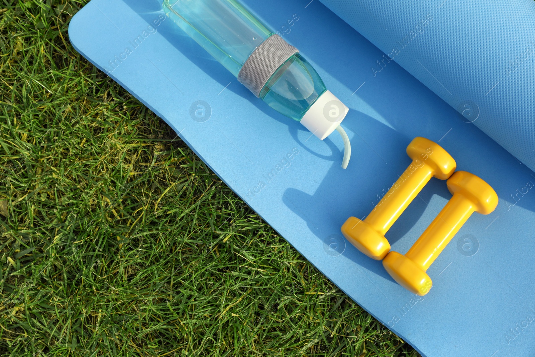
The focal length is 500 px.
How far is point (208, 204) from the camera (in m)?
0.652
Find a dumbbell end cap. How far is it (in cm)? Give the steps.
Position in the image: (432, 157)
Edge pixels: (411, 141), (453, 172)
Span in the image = √((453 - 411)² + (172 - 141)²) = 52 px
Real span ≈ 6.1 cm
Depth = focal length × real span / span in the image = 500 × 6.1 / 52 = 58.7 cm
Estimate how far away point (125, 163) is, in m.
0.660
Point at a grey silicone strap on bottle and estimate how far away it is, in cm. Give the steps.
Position in the image: (264, 63)
Edge pixels: (244, 85), (285, 40)
Span in the image = √((285 - 244)² + (85 - 40)²) = 61 px
Real span ≈ 7.0 cm
Depth = focal length × real span / span in the image = 500 × 7.0 / 61 = 57.4 cm
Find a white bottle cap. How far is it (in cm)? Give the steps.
Position in the image: (325, 115)
Edge pixels: (310, 131), (338, 99)
Span in the image = √((338 - 310)² + (131 - 99)²) = 43 px
Real span ≈ 5.0 cm
Depth = focal length × real span / span in the image = 500 × 5.0 / 43 = 58.1 cm
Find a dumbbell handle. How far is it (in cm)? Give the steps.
Position in the image: (441, 231)
Edge pixels: (415, 262), (467, 199)
Span in the image = √((467 - 415)² + (262 - 199)²) = 82 px
Real span ≈ 9.4 cm
Depth = focal length × real span / span in the image = 500 × 9.4 / 82 = 57.3 cm
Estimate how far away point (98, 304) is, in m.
0.643
